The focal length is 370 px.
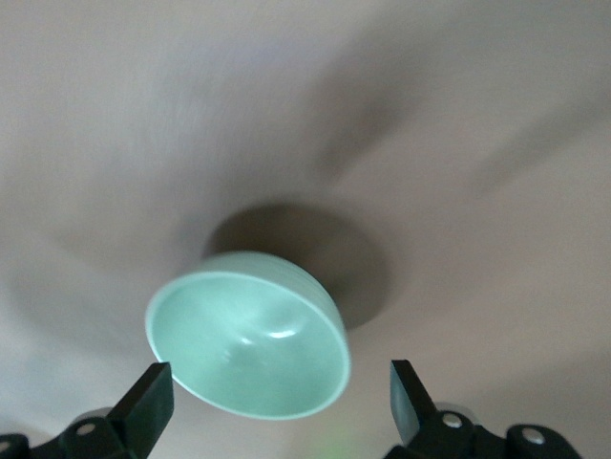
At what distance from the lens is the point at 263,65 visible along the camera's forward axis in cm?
19.2

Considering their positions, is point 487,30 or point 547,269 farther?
point 547,269

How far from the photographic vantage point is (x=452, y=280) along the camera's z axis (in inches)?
10.27

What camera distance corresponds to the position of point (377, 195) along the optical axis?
230mm

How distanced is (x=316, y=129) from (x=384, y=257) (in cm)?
10.1

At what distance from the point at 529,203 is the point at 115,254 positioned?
0.943 ft

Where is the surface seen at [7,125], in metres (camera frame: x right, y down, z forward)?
(-0.185, -0.065, 0.225)

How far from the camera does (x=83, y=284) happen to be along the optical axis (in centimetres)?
29.9

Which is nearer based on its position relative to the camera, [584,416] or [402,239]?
[402,239]

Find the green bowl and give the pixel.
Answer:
(248, 335)

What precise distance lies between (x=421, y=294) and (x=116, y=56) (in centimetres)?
24.4

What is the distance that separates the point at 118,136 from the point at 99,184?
4.1 centimetres

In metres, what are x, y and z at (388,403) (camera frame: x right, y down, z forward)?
(0.074, 0.159, 0.340)

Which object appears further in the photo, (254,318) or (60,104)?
(254,318)

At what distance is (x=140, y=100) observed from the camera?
209mm

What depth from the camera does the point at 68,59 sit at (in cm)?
20.0

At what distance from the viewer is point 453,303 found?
0.272 m

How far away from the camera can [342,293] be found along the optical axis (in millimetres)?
277
